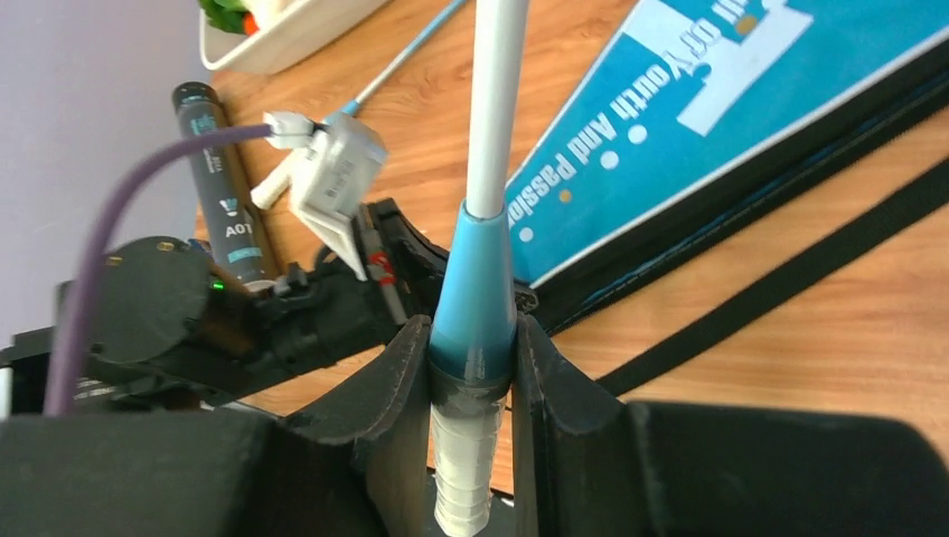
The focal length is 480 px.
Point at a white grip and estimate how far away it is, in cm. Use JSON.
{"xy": [466, 435], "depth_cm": 13.4}
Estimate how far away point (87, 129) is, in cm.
71.0
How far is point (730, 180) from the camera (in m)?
0.279
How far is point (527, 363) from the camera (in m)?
0.100
